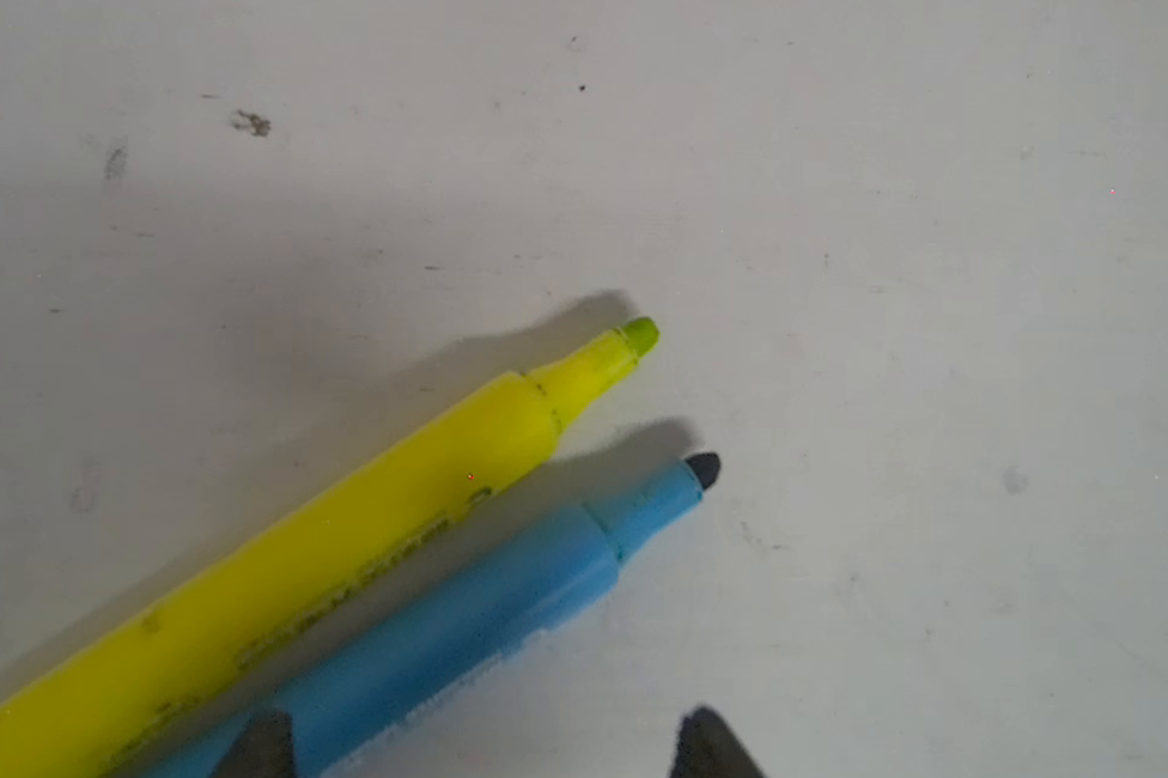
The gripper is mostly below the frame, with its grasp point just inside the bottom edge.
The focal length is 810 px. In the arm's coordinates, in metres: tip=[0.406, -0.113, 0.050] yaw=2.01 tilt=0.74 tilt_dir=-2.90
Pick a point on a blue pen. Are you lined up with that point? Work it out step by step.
Blue pen: at (455, 631)
Where the gripper would land if lowered straight down: (438, 701)
Offset right in the image ~ 0.002 m
Offset up in the image ~ 0.010 m
Image right, in the arm's axes = (cos(yaw), sin(yaw)) = (cos(2.01), sin(2.01)) = (-0.425, 0.905)
Image up, in the arm's axes = (-sin(yaw), cos(yaw)) = (-0.905, -0.425)
Move = offset right * image right + offset up * image up = 0.002 * (-0.425, 0.905) + 0.010 * (-0.905, -0.425) = (-0.010, -0.002) m
Goal = tip + move = (0.406, -0.113) + (-0.010, -0.002) = (0.396, -0.115) m
Length of the move = sqrt((-0.010)**2 + (-0.002)**2) = 0.010 m
Lined up (within 0.02 m)? 0.010 < 0.02, so yes
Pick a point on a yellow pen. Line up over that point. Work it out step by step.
Yellow pen: at (281, 569)
Where the gripper would land if lowered straight down: (438, 701)
Offset right in the image ~ -0.023 m
Offset up in the image ~ 0.019 m
Image right, in the arm's axes = (cos(yaw), sin(yaw)) = (cos(2.01), sin(2.01)) = (-0.425, 0.905)
Image up, in the arm's axes = (-sin(yaw), cos(yaw)) = (-0.905, -0.425)
Move = offset right * image right + offset up * image up = -0.023 * (-0.425, 0.905) + 0.019 * (-0.905, -0.425) = (-0.007, -0.029) m
Goal = tip + move = (0.406, -0.113) + (-0.007, -0.029) = (0.399, -0.142) m
Length of the move = sqrt((-0.007)**2 + (-0.029)**2) = 0.030 m
Lined up before moving (within 0.02 m)? 0.030 >= 0.02, so no
